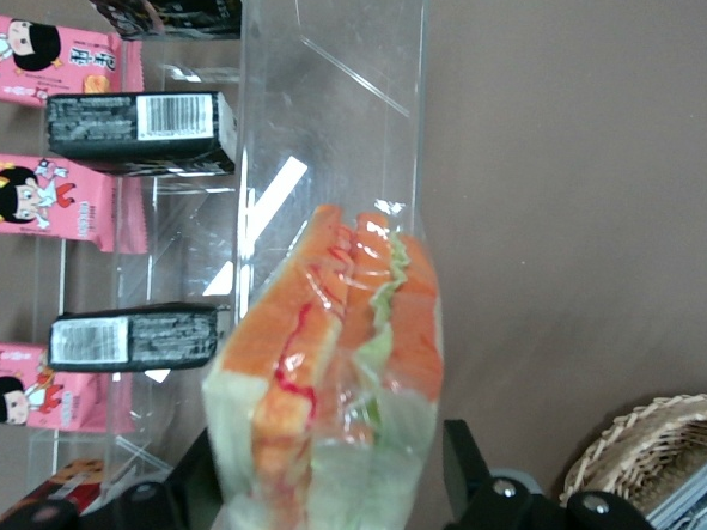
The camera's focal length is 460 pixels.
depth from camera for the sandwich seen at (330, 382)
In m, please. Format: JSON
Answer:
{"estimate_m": 0.096}
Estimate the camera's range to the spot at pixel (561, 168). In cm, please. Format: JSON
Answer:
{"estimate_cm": 34.1}
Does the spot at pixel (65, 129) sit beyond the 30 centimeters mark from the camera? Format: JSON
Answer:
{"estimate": false}
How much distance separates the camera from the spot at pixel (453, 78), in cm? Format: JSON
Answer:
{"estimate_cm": 34.2}
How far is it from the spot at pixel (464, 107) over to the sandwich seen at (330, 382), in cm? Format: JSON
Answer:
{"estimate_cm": 29.7}
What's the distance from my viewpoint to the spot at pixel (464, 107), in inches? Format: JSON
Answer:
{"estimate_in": 13.5}
